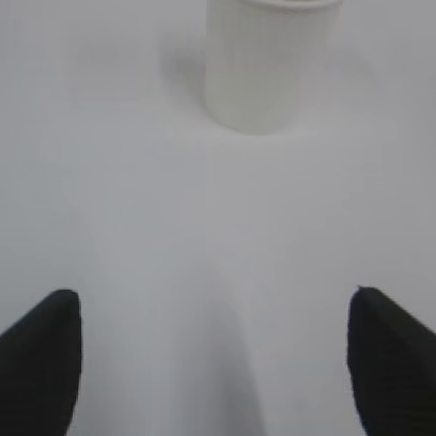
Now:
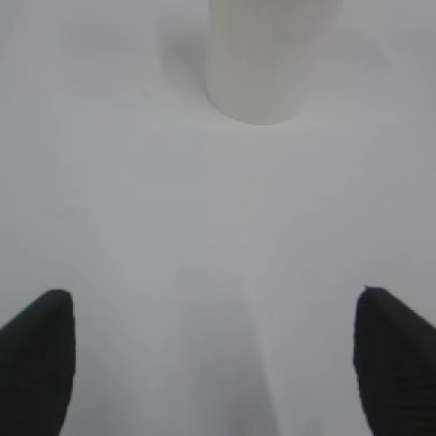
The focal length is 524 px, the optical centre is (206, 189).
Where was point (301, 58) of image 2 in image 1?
[294, 75]
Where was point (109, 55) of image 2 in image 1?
[111, 69]
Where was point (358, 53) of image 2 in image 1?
[351, 68]
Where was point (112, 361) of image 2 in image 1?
[112, 362]
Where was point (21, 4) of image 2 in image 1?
[27, 19]
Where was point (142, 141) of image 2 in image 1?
[142, 152]
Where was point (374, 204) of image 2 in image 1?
[363, 214]
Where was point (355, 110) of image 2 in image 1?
[347, 123]
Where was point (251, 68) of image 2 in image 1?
[247, 84]
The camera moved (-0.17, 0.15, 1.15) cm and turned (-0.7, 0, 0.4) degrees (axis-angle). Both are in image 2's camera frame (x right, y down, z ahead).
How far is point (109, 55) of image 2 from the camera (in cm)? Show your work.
In image 1: (111, 69)
Lens distortion: small
Without the rotation = (111, 69) rotated by (0.7, 0, -0.4) degrees = (110, 63)
Shift in y = 63 − 55 = 8 px, too small to triangulate
Depth ≈ 30.2 cm
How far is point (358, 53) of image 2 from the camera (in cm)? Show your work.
In image 1: (351, 68)
Lens distortion: small
Without the rotation = (351, 68) rotated by (0.7, 0, -0.4) degrees = (351, 60)
Shift in x = 351 − 358 = -7 px, too small to triangulate
Depth ≈ 33.0 cm
